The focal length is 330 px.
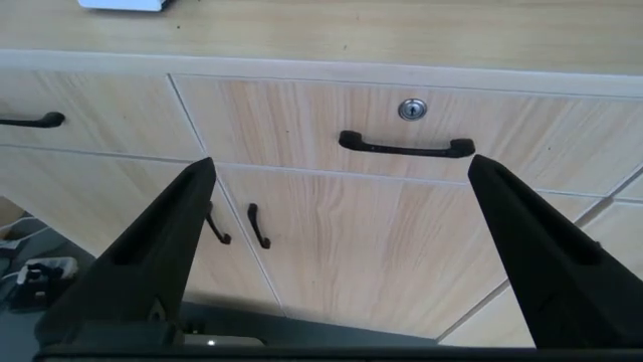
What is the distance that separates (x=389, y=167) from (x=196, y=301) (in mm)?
946

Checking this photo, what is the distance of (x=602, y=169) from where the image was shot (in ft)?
1.11

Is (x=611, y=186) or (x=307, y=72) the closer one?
(x=307, y=72)

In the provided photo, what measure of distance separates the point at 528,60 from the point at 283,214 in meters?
0.35

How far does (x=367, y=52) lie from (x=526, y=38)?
0.448ft

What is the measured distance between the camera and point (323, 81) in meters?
0.29

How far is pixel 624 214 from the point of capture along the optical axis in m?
0.40

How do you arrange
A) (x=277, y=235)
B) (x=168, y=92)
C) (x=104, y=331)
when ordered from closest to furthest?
(x=104, y=331) < (x=168, y=92) < (x=277, y=235)

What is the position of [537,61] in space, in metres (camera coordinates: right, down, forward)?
(0.171, -0.095, 0.264)

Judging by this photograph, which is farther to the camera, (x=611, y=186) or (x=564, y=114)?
(x=611, y=186)

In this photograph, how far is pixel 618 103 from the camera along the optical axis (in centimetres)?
27.2

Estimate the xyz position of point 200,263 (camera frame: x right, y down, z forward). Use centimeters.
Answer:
(-27.2, 18.6, 74.2)

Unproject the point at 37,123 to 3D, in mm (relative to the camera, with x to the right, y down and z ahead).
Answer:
(-316, -64, 368)

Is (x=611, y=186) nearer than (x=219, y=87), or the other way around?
(x=219, y=87)

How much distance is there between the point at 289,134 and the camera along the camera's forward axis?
1.136ft

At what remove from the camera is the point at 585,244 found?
0.267 ft

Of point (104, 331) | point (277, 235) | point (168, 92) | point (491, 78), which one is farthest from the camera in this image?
point (277, 235)

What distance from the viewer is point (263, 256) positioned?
64.3cm

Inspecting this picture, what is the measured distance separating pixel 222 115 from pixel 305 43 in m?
0.11

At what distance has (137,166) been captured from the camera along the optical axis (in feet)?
1.43

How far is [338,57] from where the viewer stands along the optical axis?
275mm

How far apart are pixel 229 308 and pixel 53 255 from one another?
29.90 inches

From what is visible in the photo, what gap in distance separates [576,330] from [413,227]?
414 mm
